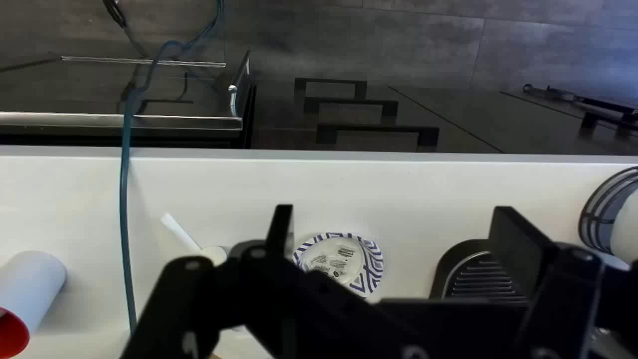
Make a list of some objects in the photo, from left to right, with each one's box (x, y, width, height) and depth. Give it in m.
1. white paper roll: [0, 251, 66, 107]; 0.475 m
2. white paper roll: [160, 213, 41, 40]; 0.511 m
3. blue and white bowl: [293, 232, 91, 66]; 0.583 m
4. black wire rack: [578, 167, 60, 88]; 0.604 m

